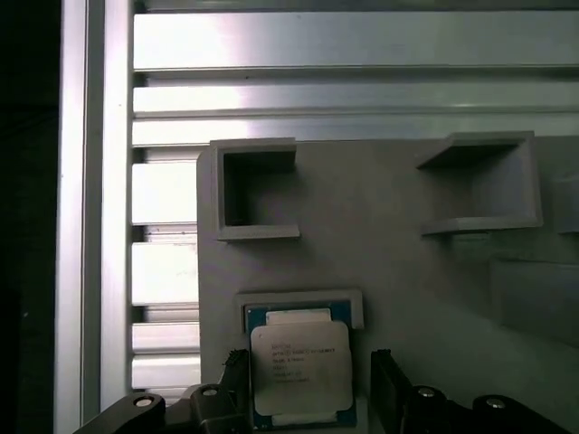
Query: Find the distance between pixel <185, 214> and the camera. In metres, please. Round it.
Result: Around 0.18 metres.
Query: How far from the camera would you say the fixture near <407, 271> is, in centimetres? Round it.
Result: It's about 17 centimetres away.
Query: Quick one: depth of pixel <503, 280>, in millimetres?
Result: Approximately 167 millimetres.
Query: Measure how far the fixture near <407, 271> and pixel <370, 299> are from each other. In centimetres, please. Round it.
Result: They're about 2 centimetres apart.
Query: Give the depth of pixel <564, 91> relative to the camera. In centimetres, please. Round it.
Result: Pixel <564, 91> sits about 19 centimetres away.
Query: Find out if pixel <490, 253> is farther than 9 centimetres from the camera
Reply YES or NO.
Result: YES
